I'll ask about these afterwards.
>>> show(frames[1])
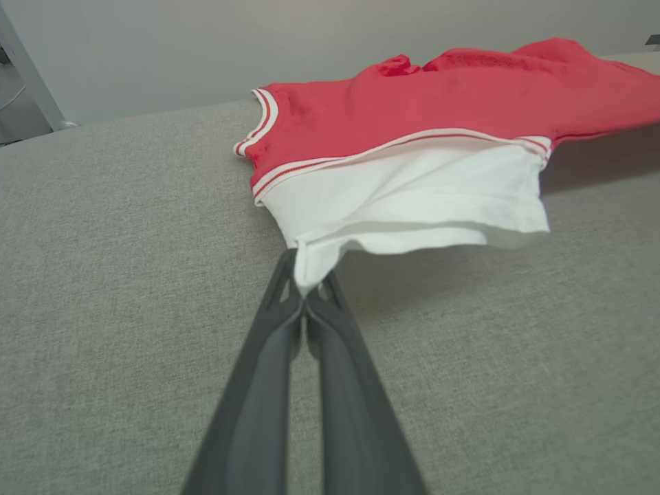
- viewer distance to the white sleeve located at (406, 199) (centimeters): 13.2
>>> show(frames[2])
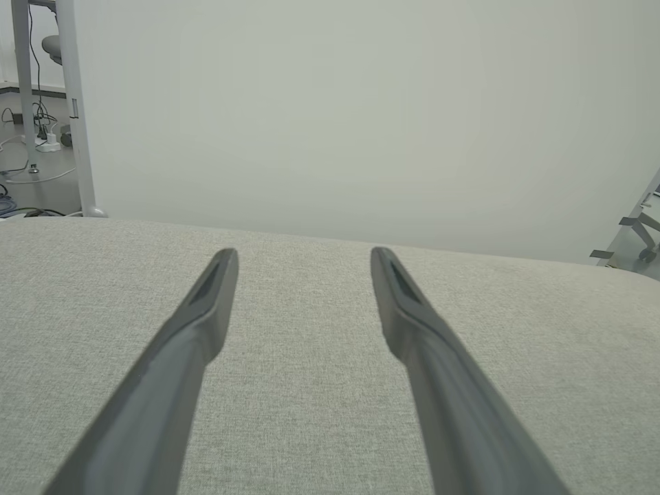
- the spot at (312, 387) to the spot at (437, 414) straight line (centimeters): 19.8
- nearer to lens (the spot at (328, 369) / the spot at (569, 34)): spot at (328, 369)
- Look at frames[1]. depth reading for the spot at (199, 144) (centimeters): 27.4
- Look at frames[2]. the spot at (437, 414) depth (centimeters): 6.6
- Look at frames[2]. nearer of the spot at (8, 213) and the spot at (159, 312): spot at (159, 312)
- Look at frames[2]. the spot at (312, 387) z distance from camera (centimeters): 24.8
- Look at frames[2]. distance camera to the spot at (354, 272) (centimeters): 40.0
